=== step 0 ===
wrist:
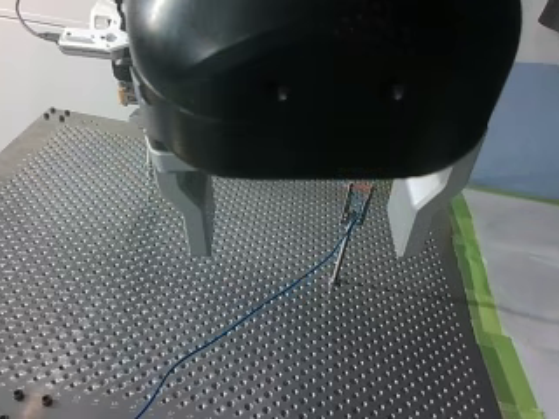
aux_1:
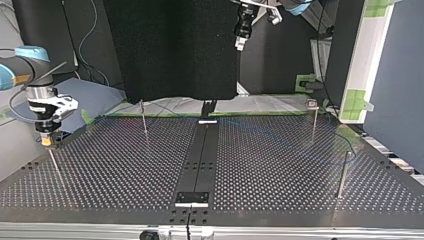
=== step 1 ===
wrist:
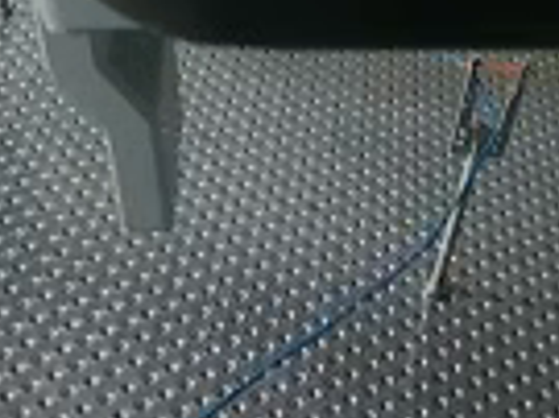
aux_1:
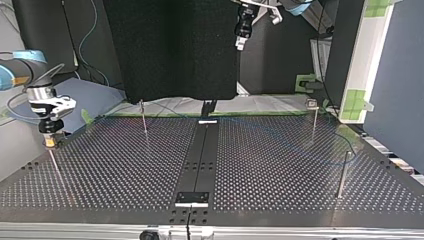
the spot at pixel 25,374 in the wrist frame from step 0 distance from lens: 56 cm
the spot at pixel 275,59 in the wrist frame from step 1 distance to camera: 97 cm
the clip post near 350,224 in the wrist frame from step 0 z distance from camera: 72 cm
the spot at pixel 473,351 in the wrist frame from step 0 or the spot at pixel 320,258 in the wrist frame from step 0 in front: The spot at pixel 473,351 in the wrist frame from step 0
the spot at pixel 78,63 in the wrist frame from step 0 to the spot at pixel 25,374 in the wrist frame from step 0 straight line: 117 cm
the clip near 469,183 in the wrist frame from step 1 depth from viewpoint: 73 cm
